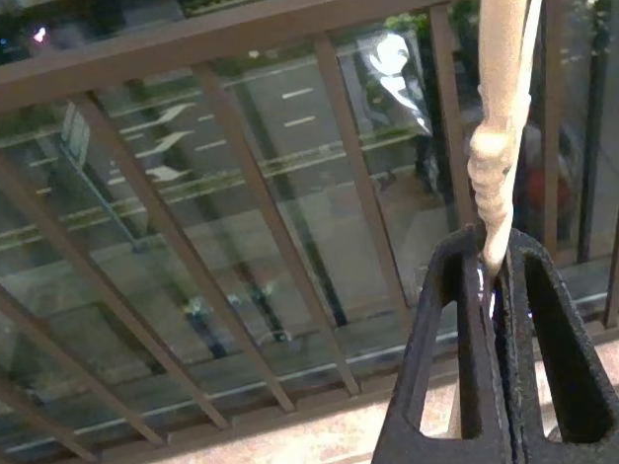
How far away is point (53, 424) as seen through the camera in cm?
119.8

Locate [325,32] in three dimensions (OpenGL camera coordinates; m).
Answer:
(0.018, 0.205, -0.684)

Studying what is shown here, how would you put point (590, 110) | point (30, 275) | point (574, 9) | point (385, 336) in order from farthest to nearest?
1. point (385, 336)
2. point (30, 275)
3. point (590, 110)
4. point (574, 9)

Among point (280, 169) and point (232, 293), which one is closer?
point (280, 169)

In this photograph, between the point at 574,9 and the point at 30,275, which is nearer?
the point at 574,9

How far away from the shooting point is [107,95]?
0.73 m

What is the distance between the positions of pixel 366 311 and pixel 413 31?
52.2 cm

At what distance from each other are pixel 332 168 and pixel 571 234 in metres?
0.44

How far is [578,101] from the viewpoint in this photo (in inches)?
31.85

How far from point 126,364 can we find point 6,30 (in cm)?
59.2

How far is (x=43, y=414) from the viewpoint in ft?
3.86

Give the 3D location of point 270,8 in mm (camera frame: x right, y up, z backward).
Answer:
(-34, 213, -645)

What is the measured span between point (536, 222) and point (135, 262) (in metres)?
0.59

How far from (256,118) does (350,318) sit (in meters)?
0.44

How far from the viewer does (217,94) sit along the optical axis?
28.60 inches

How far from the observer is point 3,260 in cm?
91.2

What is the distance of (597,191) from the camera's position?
941 mm

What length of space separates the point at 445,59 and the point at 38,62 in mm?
411

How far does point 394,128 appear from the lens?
0.81m

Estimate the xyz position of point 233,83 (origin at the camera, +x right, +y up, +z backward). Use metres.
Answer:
(-0.080, 0.160, -0.739)

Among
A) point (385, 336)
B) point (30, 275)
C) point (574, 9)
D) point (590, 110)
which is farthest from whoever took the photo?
point (385, 336)

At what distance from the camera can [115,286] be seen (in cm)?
95.7

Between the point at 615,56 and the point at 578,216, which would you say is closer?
the point at 615,56
